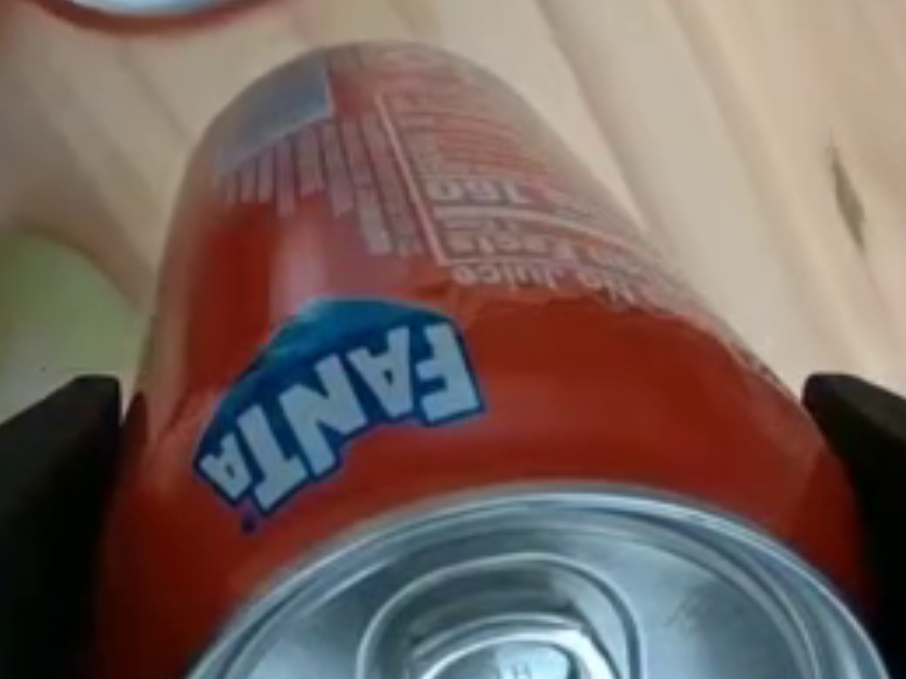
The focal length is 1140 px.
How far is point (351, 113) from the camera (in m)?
0.130
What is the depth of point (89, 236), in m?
0.280
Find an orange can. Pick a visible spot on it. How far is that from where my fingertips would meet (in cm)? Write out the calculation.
Where the fingertips would meet: pixel (484, 417), depth ≈ 10.9 cm
Orange can: pixel (466, 533), depth ≈ 7.0 cm
Ahead = object depth − fingertip depth = 7.0 − 10.9 = -3.9 cm
Right of the fingertips ≈ -0.5 cm
Down from the fingertips ≈ 0.1 cm
Straight-line distance = √(ahead² + right² + down²) = √((-3.9)² + (-0.5)² + 0.1²) = 3.9 cm
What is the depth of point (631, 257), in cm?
9.4
